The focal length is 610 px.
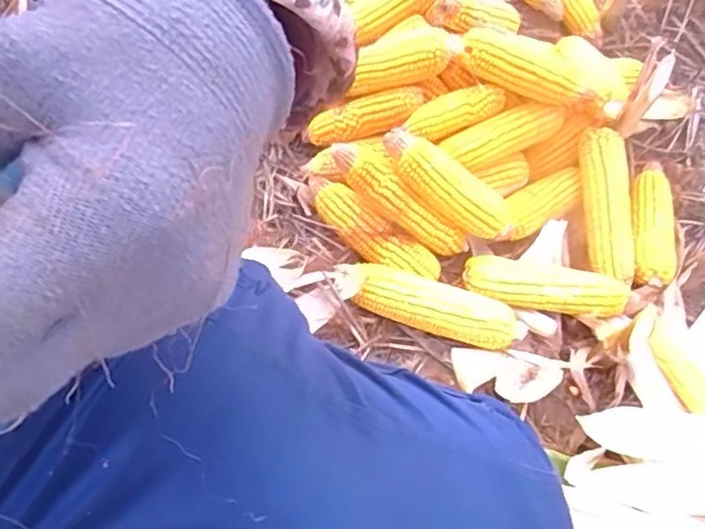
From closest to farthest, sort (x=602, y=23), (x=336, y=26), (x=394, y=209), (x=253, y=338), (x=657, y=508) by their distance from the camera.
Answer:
(x=336, y=26) → (x=253, y=338) → (x=657, y=508) → (x=394, y=209) → (x=602, y=23)

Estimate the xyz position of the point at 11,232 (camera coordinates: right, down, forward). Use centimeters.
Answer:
(-6.7, -0.6, 11.9)

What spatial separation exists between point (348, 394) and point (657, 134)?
819 mm

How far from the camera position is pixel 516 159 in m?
0.786

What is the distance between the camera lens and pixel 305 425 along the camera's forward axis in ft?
0.869

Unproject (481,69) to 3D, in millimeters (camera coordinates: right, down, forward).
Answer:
(158, -238, 746)

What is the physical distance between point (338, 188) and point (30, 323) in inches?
25.79

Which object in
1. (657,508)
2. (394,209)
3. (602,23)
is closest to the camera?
(657,508)

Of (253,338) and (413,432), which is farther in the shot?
(253,338)

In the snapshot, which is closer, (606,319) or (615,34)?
(606,319)

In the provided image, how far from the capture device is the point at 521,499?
255mm

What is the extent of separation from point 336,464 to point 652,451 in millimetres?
498

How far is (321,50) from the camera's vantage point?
0.227 meters

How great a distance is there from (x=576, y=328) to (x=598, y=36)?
21.20 inches

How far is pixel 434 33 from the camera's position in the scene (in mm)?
753

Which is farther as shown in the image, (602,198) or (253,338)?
(602,198)

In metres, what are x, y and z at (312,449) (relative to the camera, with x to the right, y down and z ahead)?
(-0.017, 0.078, 0.259)

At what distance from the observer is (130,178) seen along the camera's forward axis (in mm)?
130

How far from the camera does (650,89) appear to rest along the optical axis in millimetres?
751

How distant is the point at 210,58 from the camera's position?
0.154 meters

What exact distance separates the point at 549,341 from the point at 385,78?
38.1 cm

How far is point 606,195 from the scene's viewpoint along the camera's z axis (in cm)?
79.8

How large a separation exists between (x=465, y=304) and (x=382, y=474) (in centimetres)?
44.4
